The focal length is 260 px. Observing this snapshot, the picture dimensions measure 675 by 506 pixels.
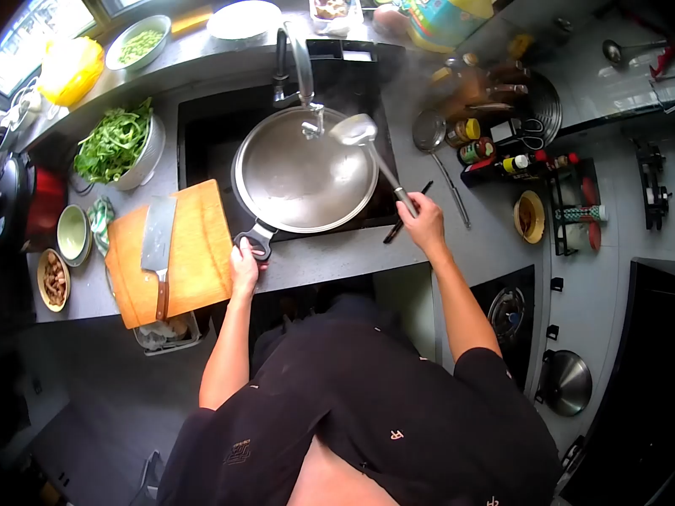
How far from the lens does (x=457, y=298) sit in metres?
0.425

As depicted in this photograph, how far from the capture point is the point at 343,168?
70.9 centimetres

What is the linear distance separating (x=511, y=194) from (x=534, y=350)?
0.741m

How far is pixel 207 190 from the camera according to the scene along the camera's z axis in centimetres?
58.1

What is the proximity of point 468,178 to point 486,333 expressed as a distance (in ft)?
1.832

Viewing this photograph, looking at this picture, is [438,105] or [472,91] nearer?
[472,91]

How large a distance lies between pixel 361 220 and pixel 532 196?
2.400ft

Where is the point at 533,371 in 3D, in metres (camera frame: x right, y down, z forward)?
(0.969, 0.583, 0.912)

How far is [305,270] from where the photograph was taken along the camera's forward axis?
2.153 ft

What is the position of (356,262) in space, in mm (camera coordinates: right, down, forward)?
(49, 26, 684)

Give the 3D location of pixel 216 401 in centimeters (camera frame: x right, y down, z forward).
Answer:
(-20.1, 24.3, 34.5)

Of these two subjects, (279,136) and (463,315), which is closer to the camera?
(463,315)

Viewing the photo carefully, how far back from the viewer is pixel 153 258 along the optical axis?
55.1cm

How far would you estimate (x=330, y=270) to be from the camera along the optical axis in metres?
0.671

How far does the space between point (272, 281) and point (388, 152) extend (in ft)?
1.631

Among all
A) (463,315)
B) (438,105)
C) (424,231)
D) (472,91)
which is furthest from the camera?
(438,105)

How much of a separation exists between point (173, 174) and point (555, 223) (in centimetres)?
127.0

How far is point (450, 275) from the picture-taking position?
1.475 ft

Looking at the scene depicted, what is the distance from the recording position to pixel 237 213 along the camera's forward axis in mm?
818

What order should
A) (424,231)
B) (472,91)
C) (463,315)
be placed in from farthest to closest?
(472,91)
(424,231)
(463,315)

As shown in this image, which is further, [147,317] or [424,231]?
[147,317]

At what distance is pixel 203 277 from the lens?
59.0 cm

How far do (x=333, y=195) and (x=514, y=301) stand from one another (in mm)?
748
